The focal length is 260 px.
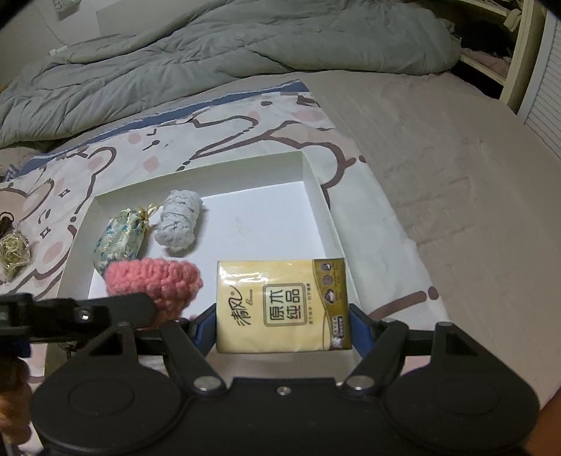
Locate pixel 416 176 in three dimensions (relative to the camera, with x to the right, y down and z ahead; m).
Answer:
(0.215, -0.111, 0.384)

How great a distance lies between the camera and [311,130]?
408 mm

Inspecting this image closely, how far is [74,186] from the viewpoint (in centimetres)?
39.7

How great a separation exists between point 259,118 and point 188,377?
49.2 cm

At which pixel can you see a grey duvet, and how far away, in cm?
[210,53], 58.5 cm

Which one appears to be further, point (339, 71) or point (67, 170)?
point (339, 71)

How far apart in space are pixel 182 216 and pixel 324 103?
42.1 cm

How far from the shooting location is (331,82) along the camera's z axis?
599 millimetres

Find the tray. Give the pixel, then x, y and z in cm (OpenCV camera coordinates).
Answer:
[322, 200], at (3.8, -4.6, 27.1)

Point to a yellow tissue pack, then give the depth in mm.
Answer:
(282, 305), 119 mm

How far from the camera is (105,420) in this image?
0.036 meters

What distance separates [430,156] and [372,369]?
1.542ft

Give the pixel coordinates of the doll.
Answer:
[154,284]

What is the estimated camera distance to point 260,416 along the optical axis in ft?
0.150

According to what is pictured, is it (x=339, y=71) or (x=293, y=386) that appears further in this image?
(x=339, y=71)

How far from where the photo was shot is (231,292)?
0.121 m

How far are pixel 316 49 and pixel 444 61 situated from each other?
48.6 cm

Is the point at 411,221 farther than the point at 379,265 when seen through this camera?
Yes

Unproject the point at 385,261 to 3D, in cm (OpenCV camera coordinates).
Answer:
(10.2, 1.8, 25.7)

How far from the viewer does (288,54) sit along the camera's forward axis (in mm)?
614

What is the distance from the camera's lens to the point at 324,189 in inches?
13.00
